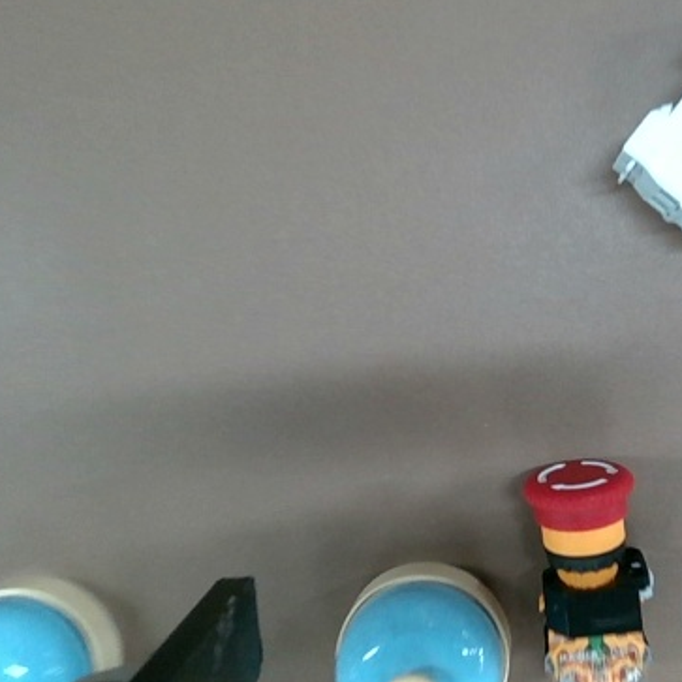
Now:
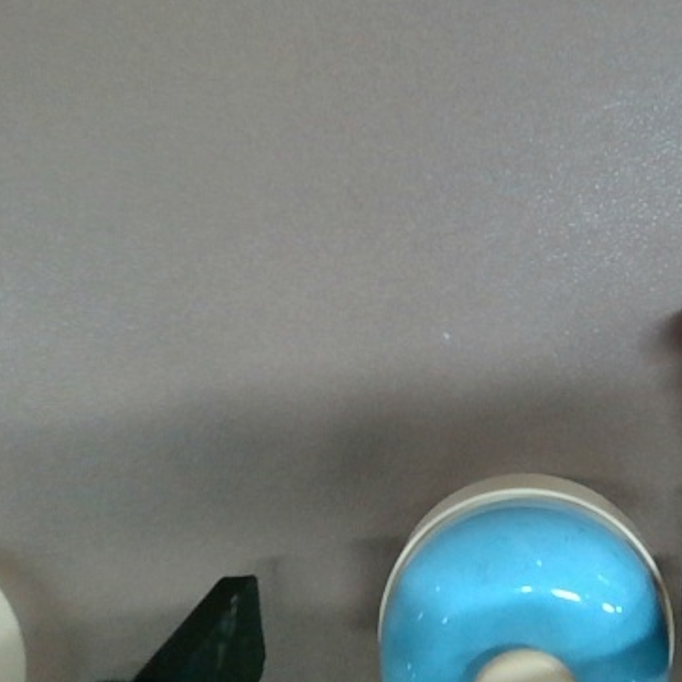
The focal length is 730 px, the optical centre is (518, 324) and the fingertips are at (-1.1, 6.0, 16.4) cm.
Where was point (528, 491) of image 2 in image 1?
[429, 577]
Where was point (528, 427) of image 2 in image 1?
[433, 534]
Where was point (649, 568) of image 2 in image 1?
[489, 628]
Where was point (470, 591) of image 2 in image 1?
[390, 635]
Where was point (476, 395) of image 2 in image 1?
[404, 515]
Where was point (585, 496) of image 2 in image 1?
[462, 581]
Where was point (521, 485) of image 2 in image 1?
[425, 572]
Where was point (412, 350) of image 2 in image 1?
[367, 484]
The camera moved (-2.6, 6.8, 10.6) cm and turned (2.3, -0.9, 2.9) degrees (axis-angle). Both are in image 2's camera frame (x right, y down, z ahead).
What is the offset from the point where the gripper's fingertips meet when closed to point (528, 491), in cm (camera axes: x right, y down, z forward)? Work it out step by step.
Same point in image 1: (429, 577)
Lens distortion: small
Corrected for the turn = (429, 577) rotated by (-2.3, 0.9, -2.9) degrees = (453, 614)
Parallax in y = 614 − 491 = 123 px
Pixels from centre = 614 − 324 = 290 px
Depth = (focal length × move down − pixels from centre × move ahead) / parallax = (730 × 6.8 − 290 × 10.6) / 123 = (4964 − 3074) / 123 = 1890 / 123 = 15.4 cm
Right of the camera = (x − centre x) × depth / focal length = (528 − 518) × 15.4 / 730 = 0.2 cm
Down from the camera = (y − centre y) × depth / focal length = (491 − 324) × 15.4 / 730 = 3.5 cm
From the fingertips = (right, down, depth) − fingertips = (0.2, 3.5, 15.4) − (-1.1, 6.0, 16.4) = (1.3, -2.5, -1.0) cm
Is that point where the fingertips would close? no
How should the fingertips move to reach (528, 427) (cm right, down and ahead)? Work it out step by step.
Same point in image 1: (433, 534)
Lens distortion: small
Corrected for the turn = (433, 534) rotated by (-2.3, 0.9, -2.9) degrees = (455, 570)
Parallax in y = 570 − 427 = 143 px
Pixels from centre = 570 − 324 = 246 px
Depth = (focal length × move down − pixels from centre × move ahead) / parallax = (730 × 6.8 − 246 × 10.6) / 143 = (4964 − 2607.6) / 143 = 2356.4 / 143 = 16.5 cm
Right of the camera = (x − centre x) × depth / focal length = (528 − 518) × 16.5 / 730 = 0.2 cm
Down from the camera = (y − centre y) × depth / focal length = (427 − 324) × 16.5 / 730 = 2.3 cm
From the fingertips = (right, down, depth) − fingertips = (0.2, 2.3, 16.5) − (-1.1, 6.0, 16.4) = (1.3, -3.7, 0.1) cm
Is that point where the fingertips would close? no
